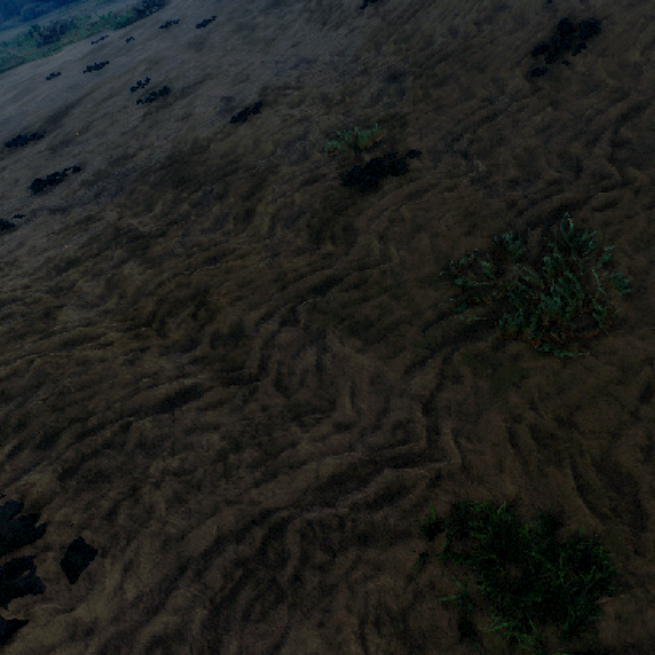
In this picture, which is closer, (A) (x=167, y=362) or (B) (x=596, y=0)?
(A) (x=167, y=362)

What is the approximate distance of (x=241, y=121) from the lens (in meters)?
8.01

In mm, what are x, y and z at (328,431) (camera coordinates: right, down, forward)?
(19, 587, 2861)

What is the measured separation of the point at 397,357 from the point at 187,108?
795 centimetres

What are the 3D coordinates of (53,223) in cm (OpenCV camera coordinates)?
(-342, -128, 724)

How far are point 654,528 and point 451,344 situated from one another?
1.57m

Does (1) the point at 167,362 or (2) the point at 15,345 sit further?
(2) the point at 15,345

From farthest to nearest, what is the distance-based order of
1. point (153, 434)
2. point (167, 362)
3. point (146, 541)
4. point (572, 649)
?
point (167, 362) > point (153, 434) > point (146, 541) > point (572, 649)

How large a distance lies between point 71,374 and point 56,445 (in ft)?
2.67

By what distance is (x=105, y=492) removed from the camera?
277 centimetres

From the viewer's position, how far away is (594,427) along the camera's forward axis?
238cm

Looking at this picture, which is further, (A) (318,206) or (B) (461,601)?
(A) (318,206)

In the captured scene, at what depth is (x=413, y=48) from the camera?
7524 millimetres

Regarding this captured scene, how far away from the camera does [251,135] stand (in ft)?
24.3

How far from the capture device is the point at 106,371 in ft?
12.7

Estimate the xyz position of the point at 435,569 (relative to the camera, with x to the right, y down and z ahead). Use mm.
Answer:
(444, 986, 1979)

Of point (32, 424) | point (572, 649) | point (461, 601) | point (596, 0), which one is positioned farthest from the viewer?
point (596, 0)

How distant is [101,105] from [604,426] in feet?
40.6

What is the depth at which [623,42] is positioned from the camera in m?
5.01

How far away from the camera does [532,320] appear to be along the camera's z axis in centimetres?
295

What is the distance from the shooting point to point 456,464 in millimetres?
2411

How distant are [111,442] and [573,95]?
16.5ft

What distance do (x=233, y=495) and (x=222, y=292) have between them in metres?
2.27
